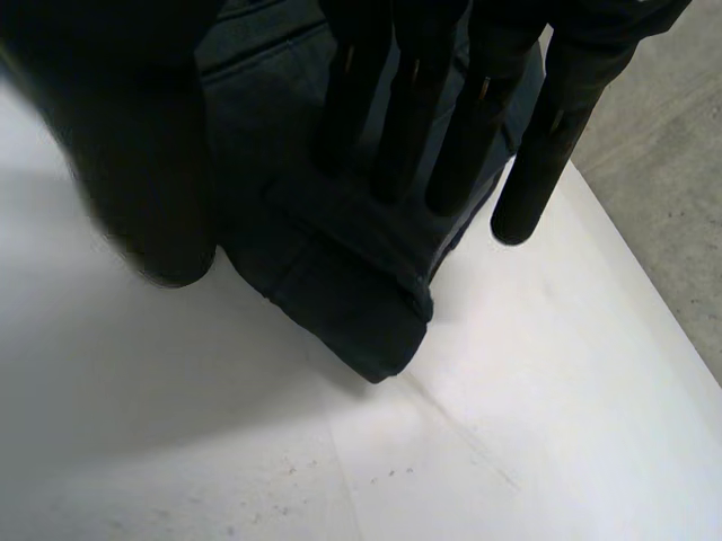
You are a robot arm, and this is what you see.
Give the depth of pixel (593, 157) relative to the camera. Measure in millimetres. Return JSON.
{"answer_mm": 599}

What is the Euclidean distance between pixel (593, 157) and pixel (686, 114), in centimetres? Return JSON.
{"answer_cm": 10.8}

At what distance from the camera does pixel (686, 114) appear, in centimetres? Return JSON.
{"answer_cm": 52.4}

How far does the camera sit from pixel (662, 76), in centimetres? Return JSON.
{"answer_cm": 54.4}

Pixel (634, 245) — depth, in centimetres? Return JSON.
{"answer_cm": 55.7}

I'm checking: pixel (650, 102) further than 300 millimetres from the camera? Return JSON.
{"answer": true}

